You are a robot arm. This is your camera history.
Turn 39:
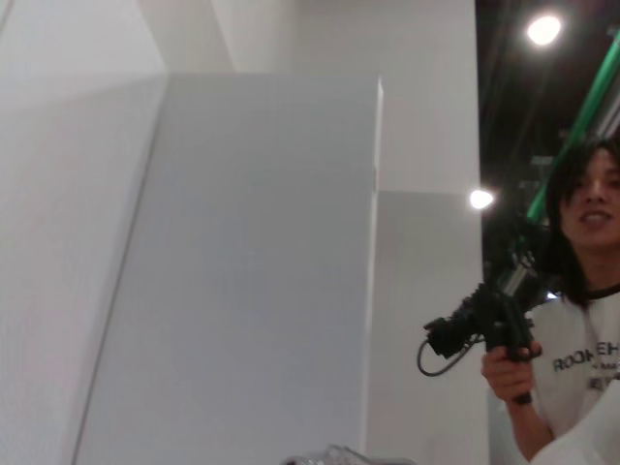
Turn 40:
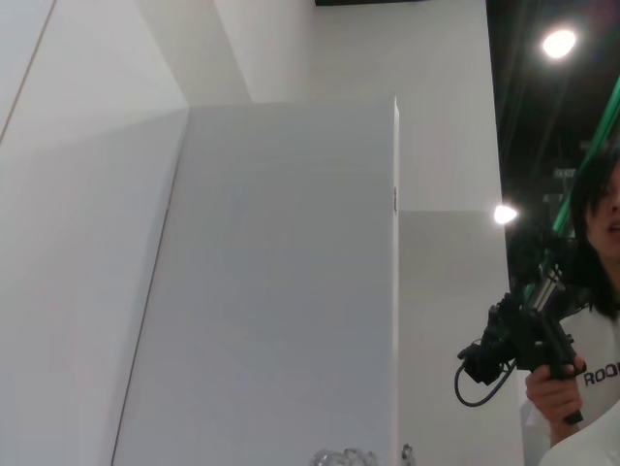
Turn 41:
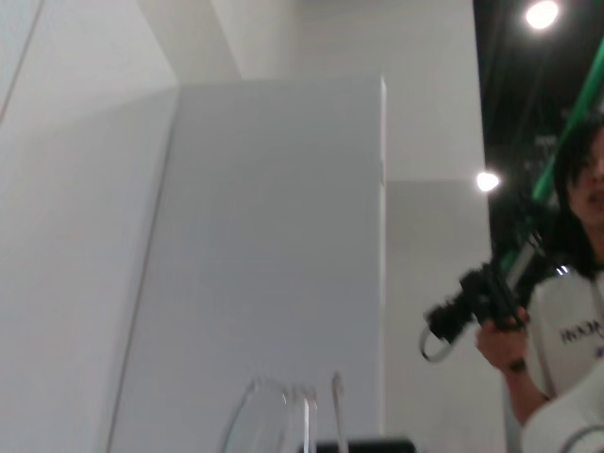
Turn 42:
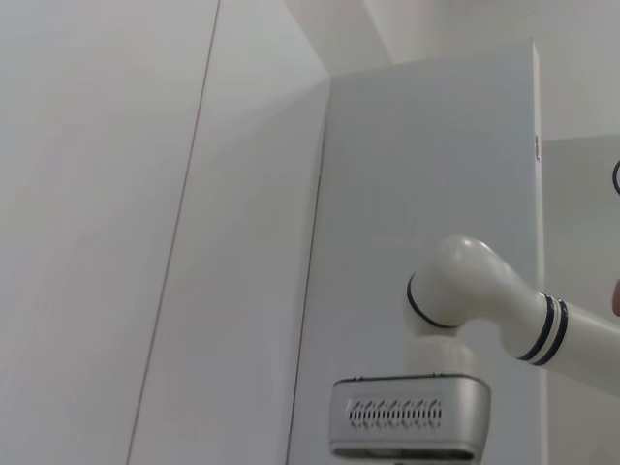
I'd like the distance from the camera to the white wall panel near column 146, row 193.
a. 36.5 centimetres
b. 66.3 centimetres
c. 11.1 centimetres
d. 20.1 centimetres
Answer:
b. 66.3 centimetres
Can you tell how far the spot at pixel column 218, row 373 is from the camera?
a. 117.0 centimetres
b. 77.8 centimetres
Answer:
b. 77.8 centimetres
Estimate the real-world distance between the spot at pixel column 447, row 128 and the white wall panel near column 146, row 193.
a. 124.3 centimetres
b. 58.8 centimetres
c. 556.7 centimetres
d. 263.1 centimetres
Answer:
b. 58.8 centimetres
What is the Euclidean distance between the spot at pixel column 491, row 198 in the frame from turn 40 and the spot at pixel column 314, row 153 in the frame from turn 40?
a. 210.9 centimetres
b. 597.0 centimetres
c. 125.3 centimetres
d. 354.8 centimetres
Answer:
c. 125.3 centimetres
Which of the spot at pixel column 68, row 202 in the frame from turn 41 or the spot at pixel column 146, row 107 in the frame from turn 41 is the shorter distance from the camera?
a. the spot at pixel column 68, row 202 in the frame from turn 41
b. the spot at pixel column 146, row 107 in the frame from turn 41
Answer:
a. the spot at pixel column 68, row 202 in the frame from turn 41
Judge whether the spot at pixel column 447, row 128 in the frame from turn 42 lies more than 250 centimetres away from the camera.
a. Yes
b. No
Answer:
b. No
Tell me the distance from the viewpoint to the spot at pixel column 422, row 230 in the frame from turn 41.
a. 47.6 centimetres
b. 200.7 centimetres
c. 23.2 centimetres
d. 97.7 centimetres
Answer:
b. 200.7 centimetres
